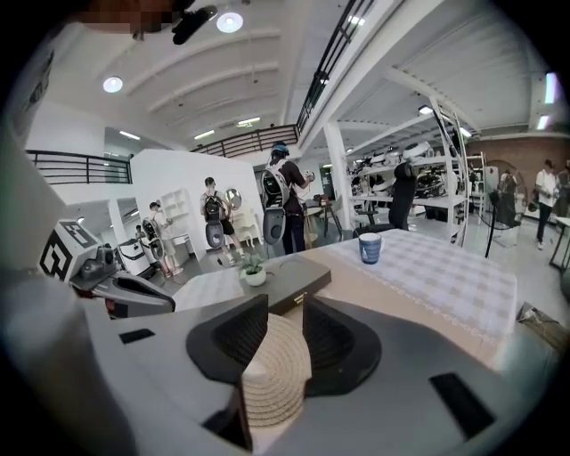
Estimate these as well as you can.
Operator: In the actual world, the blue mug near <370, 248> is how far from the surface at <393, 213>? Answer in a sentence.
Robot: The 3D distance between the blue mug near <370, 248> and the surface at <393, 213> comes to 1.20 meters.
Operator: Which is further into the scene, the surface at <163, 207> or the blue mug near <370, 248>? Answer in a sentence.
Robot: Out of the surface at <163, 207> and the blue mug near <370, 248>, the one further from the camera is the surface at <163, 207>.
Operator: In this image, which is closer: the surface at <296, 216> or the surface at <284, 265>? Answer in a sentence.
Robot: Between the surface at <296, 216> and the surface at <284, 265>, the lens is nearest to the surface at <284, 265>.
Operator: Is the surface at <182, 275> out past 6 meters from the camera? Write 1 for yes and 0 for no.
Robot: 0
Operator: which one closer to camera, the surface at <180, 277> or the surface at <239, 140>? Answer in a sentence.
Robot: Of the surface at <180, 277> and the surface at <239, 140>, the lower depth value goes to the surface at <180, 277>.
